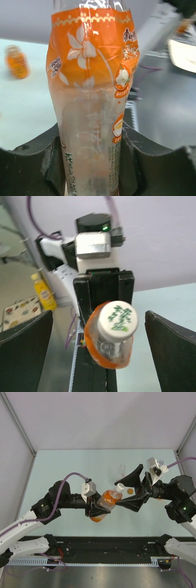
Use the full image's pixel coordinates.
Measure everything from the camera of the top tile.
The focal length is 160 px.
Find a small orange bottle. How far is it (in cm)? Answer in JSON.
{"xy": [16, 61], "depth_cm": 52.2}
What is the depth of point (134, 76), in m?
0.670
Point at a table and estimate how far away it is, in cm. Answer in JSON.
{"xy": [23, 106], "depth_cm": 52.2}
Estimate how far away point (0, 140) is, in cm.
45.0
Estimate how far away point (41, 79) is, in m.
0.597
